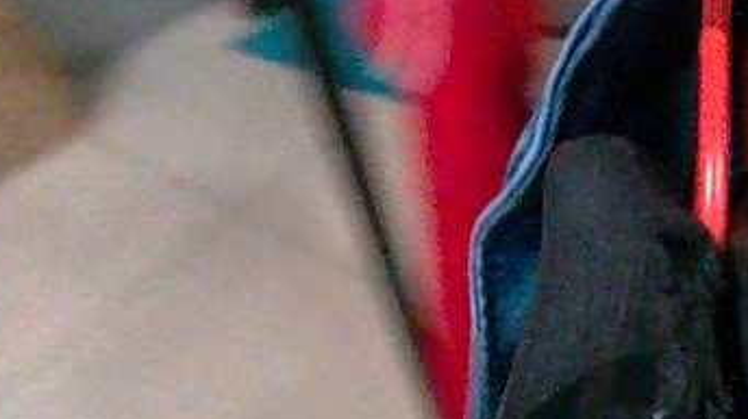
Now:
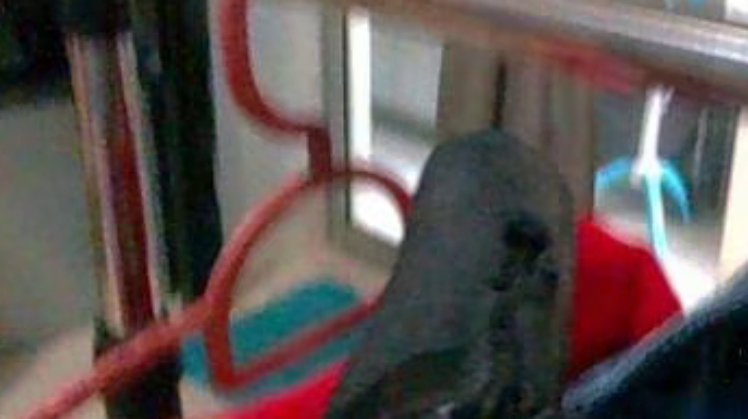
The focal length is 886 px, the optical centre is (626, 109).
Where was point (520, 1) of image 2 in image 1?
out of view
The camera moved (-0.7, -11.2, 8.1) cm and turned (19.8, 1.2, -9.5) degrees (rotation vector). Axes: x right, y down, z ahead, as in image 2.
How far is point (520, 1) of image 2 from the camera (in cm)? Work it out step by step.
In image 1: out of view, so can't triangulate
Estimated depth ≈ 21.5 cm
